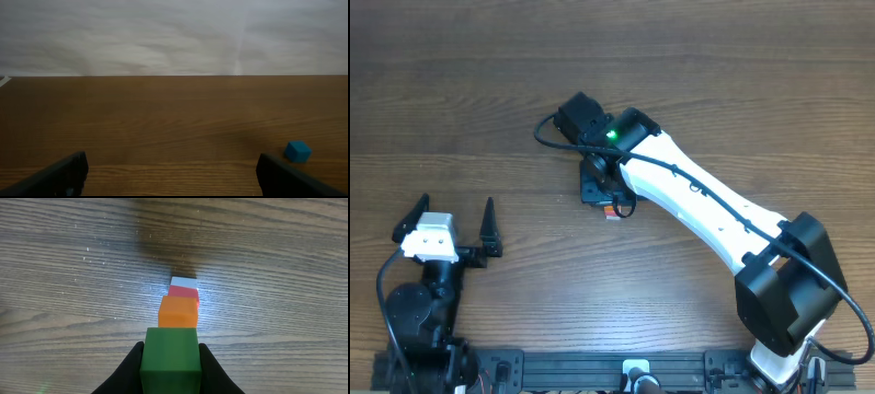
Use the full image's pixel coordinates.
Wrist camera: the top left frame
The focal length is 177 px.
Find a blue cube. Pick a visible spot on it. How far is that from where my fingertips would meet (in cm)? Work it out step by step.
Where the fingertips would meet: pixel (170, 163), depth ≈ 9.6 cm
Blue cube: pixel (299, 151), depth ≈ 30.2 cm
Forward = object depth − fingertip depth = 30.2 − 9.6 = 20.6 cm
Right of the fingertips ≈ 22.2 cm
Down from the fingertips ≈ 5.6 cm
Straight-line distance = √(forward² + right² + down²) = √(20.6² + 22.2² + 5.6²) = 30.8 cm
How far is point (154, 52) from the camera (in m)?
0.602
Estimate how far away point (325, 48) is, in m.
0.615
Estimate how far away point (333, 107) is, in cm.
47.4
